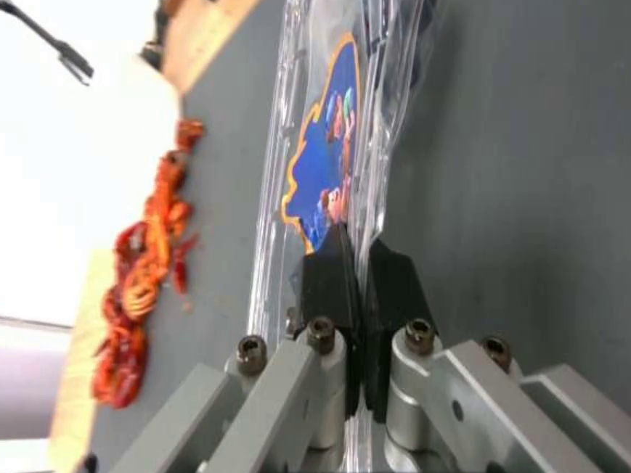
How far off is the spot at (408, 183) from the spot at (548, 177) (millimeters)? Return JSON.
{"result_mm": 63}
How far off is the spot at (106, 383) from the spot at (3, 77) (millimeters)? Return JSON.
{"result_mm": 838}
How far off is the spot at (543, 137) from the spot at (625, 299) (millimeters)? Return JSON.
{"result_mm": 53}
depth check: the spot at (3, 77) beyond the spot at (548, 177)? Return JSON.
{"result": true}
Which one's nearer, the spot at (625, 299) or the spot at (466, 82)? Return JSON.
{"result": "spot at (625, 299)"}
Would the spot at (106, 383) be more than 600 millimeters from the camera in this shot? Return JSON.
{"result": false}
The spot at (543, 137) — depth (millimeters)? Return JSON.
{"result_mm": 136}
